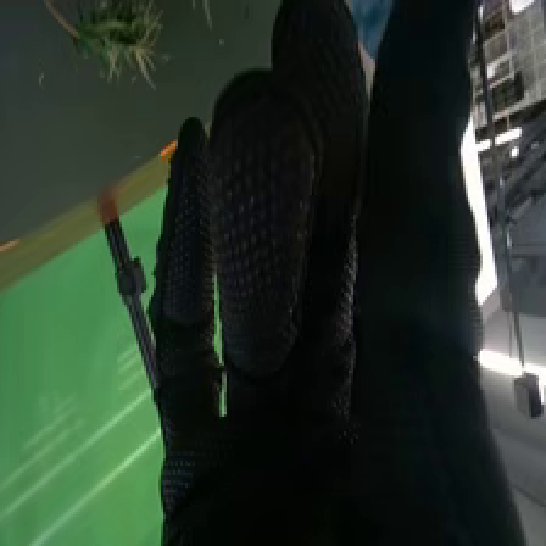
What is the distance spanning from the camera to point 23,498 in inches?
40.75

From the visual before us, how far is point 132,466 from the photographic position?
46.46 inches

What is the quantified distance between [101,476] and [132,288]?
1012 millimetres

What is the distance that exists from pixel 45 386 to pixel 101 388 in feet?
0.62

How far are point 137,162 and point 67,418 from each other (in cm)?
113.5

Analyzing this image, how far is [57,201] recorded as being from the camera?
0.801 ft

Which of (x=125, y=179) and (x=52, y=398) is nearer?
(x=125, y=179)

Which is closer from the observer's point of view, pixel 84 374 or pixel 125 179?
pixel 125 179

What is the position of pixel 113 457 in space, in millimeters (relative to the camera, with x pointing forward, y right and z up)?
(1152, -685, -441)

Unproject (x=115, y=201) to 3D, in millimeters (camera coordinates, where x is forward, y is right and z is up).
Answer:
(332, -194, 48)

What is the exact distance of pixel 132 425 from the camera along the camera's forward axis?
1.17m

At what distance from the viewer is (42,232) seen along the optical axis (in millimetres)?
274

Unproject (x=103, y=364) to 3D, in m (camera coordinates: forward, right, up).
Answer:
(1.125, -0.709, -0.216)

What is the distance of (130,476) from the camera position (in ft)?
3.86

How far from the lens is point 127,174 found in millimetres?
287

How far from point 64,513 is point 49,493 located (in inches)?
2.77

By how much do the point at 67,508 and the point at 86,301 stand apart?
47.3 centimetres

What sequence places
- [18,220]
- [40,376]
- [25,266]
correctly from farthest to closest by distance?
1. [40,376]
2. [25,266]
3. [18,220]

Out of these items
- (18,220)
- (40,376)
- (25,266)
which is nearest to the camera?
(18,220)

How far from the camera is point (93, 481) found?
3.699ft

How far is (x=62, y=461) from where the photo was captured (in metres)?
1.08

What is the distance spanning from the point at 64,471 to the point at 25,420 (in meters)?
0.18

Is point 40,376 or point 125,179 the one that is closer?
point 125,179
